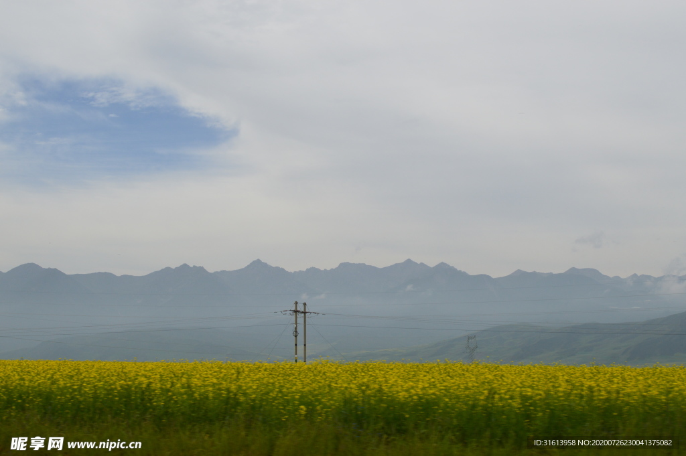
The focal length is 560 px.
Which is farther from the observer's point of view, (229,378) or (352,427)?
(229,378)

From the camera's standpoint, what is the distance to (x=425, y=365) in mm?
19156

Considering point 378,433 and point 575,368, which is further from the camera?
point 575,368

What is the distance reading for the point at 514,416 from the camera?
11.9 meters

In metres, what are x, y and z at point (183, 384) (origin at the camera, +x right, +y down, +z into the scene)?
(-4.15, 4.07, 14.64)

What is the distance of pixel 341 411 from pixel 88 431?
567cm

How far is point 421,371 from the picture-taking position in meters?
17.1

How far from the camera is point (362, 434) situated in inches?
468

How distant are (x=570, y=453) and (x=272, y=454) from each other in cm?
570

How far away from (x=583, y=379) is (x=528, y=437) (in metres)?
4.08

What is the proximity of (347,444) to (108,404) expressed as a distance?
660 centimetres

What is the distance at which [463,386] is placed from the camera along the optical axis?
13617 mm

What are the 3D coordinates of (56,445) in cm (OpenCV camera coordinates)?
(-588, 447, 1152)

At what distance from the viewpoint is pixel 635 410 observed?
12.2m

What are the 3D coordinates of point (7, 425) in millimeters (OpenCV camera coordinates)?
(-7721, 4551, 12930)

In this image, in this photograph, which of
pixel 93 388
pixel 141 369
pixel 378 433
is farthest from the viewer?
pixel 141 369

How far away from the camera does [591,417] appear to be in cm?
1189

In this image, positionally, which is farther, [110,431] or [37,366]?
[37,366]

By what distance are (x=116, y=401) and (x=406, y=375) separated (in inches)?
302

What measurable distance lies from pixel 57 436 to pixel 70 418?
6.19 ft

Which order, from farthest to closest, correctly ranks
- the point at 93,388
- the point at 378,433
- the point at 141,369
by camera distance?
the point at 141,369 → the point at 93,388 → the point at 378,433

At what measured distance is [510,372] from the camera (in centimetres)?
1656

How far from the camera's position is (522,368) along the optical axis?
1773 centimetres
